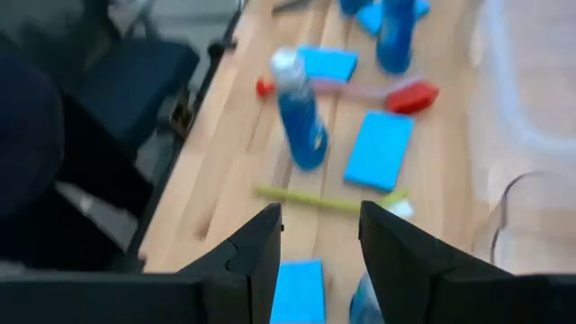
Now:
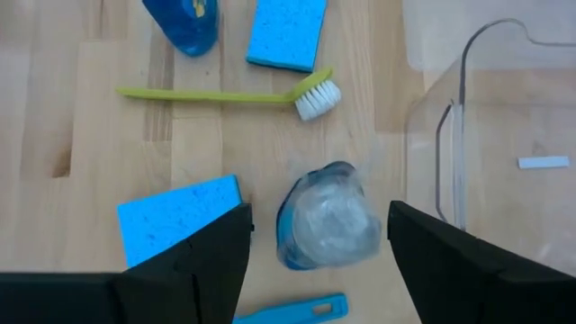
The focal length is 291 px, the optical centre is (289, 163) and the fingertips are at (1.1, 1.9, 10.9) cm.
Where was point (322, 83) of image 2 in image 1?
[400, 202]
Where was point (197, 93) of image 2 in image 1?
[303, 196]
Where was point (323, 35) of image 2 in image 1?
[403, 166]
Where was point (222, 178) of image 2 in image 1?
[311, 261]
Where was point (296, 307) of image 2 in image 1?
out of view
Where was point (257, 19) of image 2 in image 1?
[355, 150]
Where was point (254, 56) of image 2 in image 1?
[349, 175]
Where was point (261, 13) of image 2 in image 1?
[358, 147]
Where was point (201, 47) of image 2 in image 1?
[312, 164]
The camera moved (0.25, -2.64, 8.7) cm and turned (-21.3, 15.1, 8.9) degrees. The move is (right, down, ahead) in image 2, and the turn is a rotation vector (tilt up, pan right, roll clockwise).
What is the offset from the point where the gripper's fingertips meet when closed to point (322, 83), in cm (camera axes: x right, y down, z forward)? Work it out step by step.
In image 1: (400, 202)
Lens distortion: small
Corrected for the turn = (400, 202) rotated by (21.3, -15.1, -8.9) degrees = (316, 82)
Shift in x = 316 - 322 = -6 px, too small to triangulate
Depth ~ 23.8 cm
Right of the camera = (x - centre x) * depth / focal length = (322 - 289) * 23.8 / 291 = 2.7 cm
Down from the camera = (y - centre y) * depth / focal length = (83 - 163) * 23.8 / 291 = -6.5 cm
Offset = (right, down, depth) - fingertips = (2.7, -6.5, 23.8) - (1.1, 1.9, 10.9) = (1.6, -8.4, 12.9) cm
Between the fingers? no
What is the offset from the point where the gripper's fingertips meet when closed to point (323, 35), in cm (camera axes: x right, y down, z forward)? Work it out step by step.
In image 1: (403, 166)
Lens distortion: small
Corrected for the turn = (403, 166) rotated by (21.3, -15.1, -8.9) degrees = (316, 44)
Shift in y = 44 - 35 = 9 px, too small to triangulate
Depth ~ 27.7 cm
Right of the camera = (x - centre x) * depth / focal length = (323 - 289) * 27.7 / 291 = 3.2 cm
Down from the camera = (y - centre y) * depth / focal length = (35 - 163) * 27.7 / 291 = -12.2 cm
Offset = (right, down, depth) - fingertips = (3.2, -12.2, 27.7) - (1.1, 1.9, 10.9) = (2.1, -14.1, 16.8) cm
Between the fingers? no
